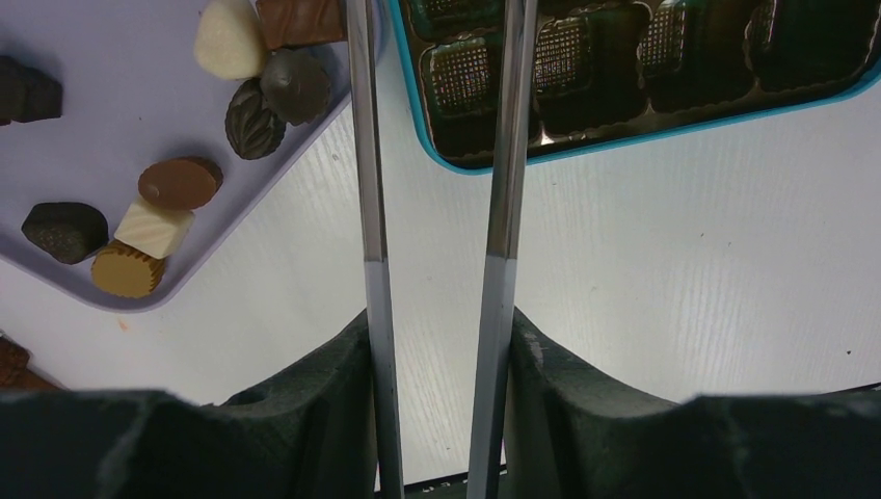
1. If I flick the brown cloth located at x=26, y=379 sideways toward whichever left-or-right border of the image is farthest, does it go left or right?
Right
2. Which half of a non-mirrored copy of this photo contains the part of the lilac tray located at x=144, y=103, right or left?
Left
